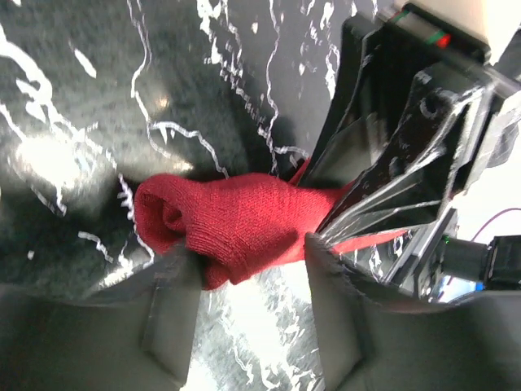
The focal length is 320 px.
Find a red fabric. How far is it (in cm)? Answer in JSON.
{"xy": [248, 221], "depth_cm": 13.6}
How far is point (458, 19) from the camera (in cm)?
12.6
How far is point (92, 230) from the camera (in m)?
0.14
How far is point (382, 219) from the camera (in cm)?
18.7
